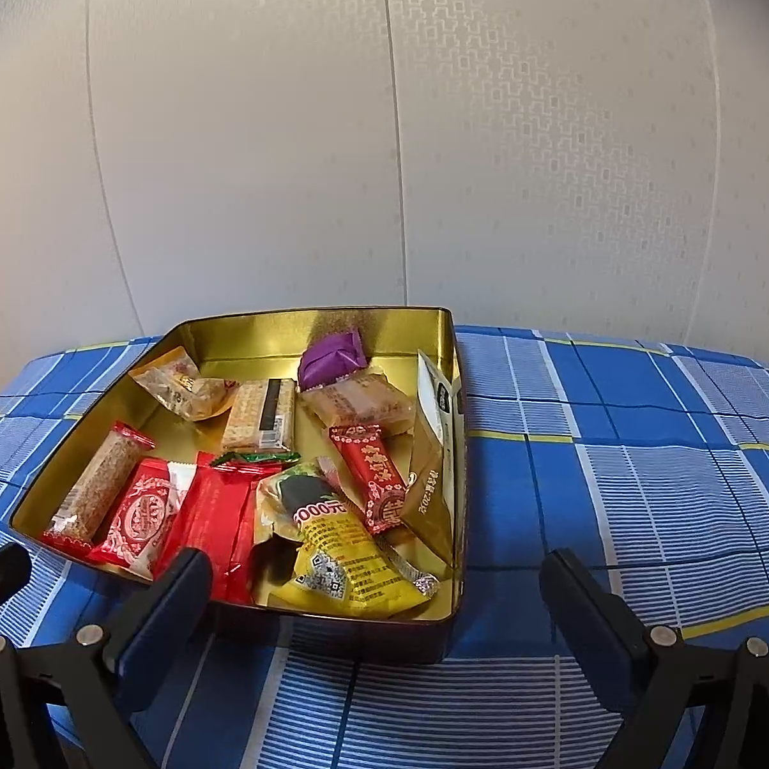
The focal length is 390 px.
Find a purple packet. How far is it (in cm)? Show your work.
Location: (337, 356)
Opposite edges: (298, 368), (362, 349)
Size in pixels = √((362 - 298)² + (368 - 349)²) = 67 px
Actual size ≈ 5.6 cm
Depth = focal length · actual size / size in pixels = 390 · 5.6 / 67 = 32.6 cm
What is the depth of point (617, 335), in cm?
41.6
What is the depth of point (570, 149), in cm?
28.7
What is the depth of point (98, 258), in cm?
41.8
